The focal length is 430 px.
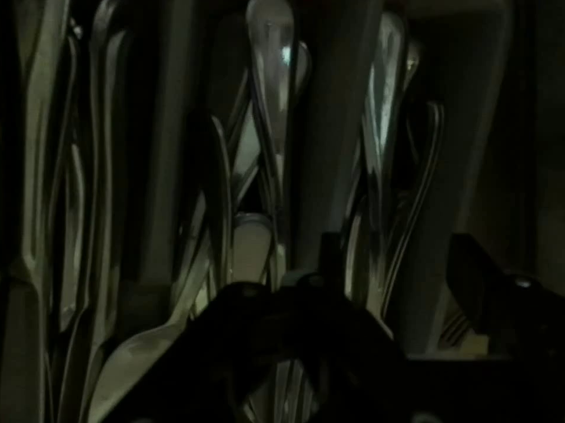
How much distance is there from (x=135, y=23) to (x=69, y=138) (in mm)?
45

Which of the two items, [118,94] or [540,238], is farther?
[540,238]

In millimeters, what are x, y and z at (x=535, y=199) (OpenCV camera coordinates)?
(106, -5, 174)

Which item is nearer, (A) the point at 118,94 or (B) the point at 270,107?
(A) the point at 118,94

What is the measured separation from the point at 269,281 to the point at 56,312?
82 millimetres

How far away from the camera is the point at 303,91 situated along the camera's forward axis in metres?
0.180

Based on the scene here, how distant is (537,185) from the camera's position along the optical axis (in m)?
0.171

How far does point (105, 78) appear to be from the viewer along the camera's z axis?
144 mm

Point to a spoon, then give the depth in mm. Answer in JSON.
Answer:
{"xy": [133, 364], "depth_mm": 170}

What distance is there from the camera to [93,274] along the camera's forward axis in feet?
0.556

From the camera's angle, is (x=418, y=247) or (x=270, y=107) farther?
(x=418, y=247)

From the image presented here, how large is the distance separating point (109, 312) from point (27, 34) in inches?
3.96

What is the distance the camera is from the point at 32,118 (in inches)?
5.69

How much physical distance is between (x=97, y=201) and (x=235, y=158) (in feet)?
0.173

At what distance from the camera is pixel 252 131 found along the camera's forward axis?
0.577 ft

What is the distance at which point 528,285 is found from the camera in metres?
0.119

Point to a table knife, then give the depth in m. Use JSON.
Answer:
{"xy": [20, 346], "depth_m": 0.167}

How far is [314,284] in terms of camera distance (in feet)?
0.403

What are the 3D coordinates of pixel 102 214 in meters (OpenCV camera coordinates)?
(-0.065, 0.001, 0.163)
